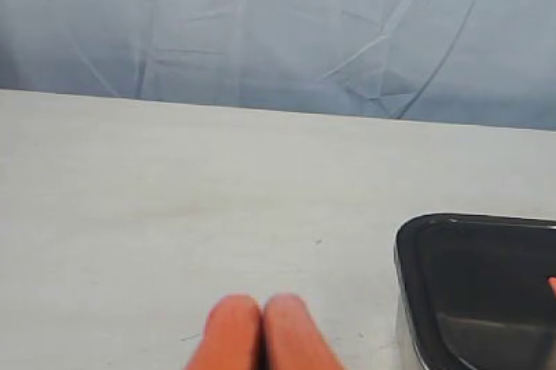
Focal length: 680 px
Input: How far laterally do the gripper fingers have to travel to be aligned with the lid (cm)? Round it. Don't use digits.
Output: Thirteen centimetres to the right.
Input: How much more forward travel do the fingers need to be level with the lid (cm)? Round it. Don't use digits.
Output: Seventeen centimetres.
